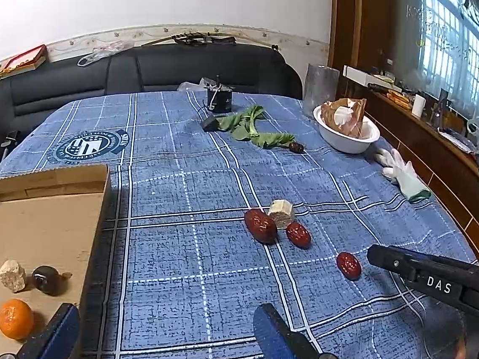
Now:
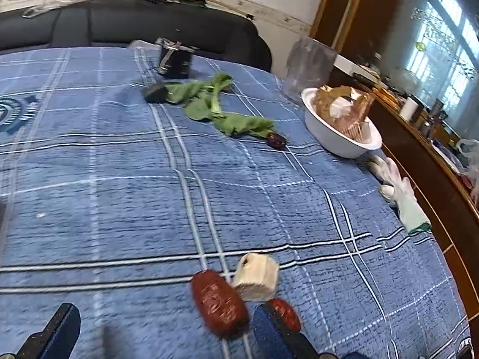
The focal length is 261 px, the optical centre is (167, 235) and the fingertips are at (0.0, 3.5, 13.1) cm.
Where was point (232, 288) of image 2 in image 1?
[267, 215]
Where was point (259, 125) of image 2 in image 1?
[283, 138]
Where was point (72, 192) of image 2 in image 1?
[170, 180]
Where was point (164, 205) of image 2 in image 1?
[225, 185]
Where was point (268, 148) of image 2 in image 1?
[290, 153]
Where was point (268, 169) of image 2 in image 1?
[289, 164]
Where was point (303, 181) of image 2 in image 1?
[313, 168]
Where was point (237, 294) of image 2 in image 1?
[270, 218]
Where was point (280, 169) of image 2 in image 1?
[297, 163]
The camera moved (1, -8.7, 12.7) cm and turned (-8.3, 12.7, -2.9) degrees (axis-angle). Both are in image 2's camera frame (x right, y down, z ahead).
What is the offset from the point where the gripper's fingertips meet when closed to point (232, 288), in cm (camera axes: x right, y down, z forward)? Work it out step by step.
In image 1: (267, 215)
Lens distortion: small
Without the rotation = (267, 215) rotated by (8.3, -12.7, 2.9) degrees = (208, 182)
Parallax in y = 182 − 288 = -106 px
Pixels from centre = 182 − 235 = -53 px
Depth = (focal length × move down − pixels from centre × move ahead) ÷ parallax = (261 × (-8.7) − (-53) × 12.7) ÷ (-106) = (-2270.7 − (-673.1)) ÷ (-106) = -1597.6 ÷ (-106) = 15.1 cm
Right of the camera ≈ 3.9 cm
Down from the camera ≈ 3.2 cm
From the fingertips = (right, down, depth) − fingertips = (3.9, 3.2, 15.1) − (0.0, 3.5, 13.1) = (3.9, -0.3, 2.0) cm
Is that point where the fingertips would close? no
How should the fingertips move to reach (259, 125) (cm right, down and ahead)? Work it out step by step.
In image 1: (283, 138)
Lens distortion: too large to triangulate
Depth ≈ 29.5 cm
Right of the camera ≈ 11.7 cm
Down from the camera ≈ -14.0 cm
From the fingertips = (right, down, depth) − fingertips = (11.7, -14.0, 29.5) − (0.0, 3.5, 13.1) = (11.7, -17.5, 16.4) cm
Is that point where the fingertips would close? no
